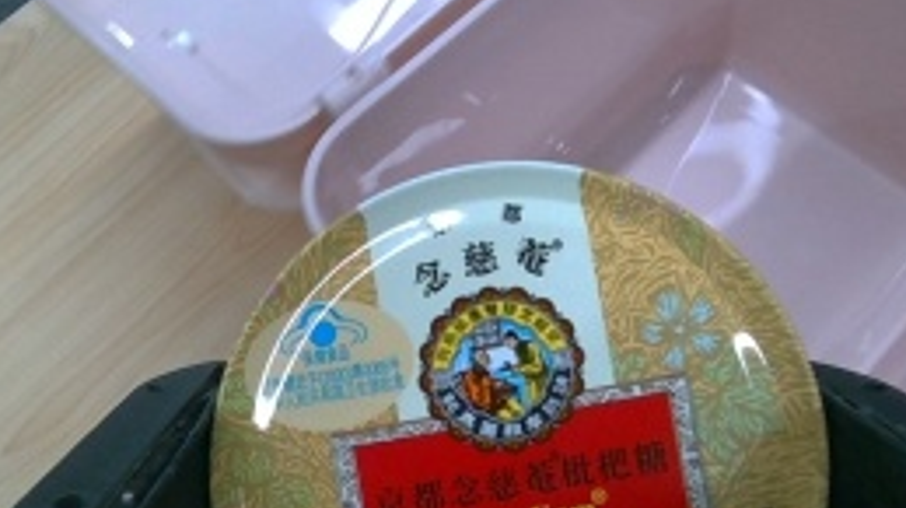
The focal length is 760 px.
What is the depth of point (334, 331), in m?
0.08
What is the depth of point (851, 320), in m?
0.29
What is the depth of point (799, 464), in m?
0.08
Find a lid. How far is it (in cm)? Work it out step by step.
Location: (522, 453)
Opposite edges: (215, 471), (823, 471)
Size in the image = 823 - 215 = 608 px
Real size ~ 6.5 cm
Distance from the camera = focal length * real size / size in the image = 760 * 6.5 / 608 = 8.1 cm
